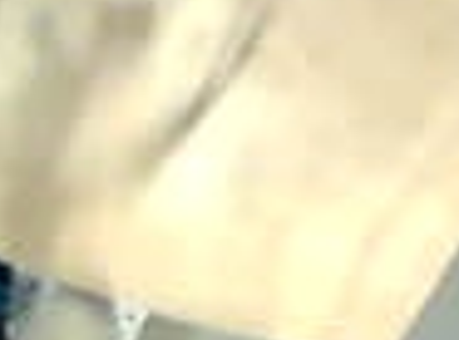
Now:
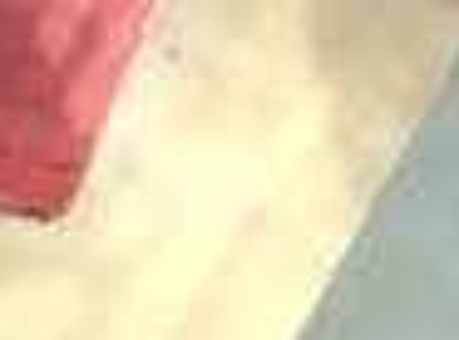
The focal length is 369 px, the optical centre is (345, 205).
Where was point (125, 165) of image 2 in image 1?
[312, 43]
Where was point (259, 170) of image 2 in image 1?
[426, 72]
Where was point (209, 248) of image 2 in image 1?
[375, 146]
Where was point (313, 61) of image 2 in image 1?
out of view
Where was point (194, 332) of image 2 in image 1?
[347, 243]
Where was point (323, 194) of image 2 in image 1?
out of view
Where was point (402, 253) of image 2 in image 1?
out of view
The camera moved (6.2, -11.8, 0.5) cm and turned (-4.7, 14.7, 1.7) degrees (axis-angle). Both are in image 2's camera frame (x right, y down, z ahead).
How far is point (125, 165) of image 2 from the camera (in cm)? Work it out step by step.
In image 1: (312, 43)
Lens distortion: too large to triangulate
Estimated depth ≈ 24.3 cm
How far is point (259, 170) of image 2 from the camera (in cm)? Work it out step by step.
In image 1: (426, 72)
Lens distortion: too large to triangulate
Estimated depth ≈ 31.4 cm
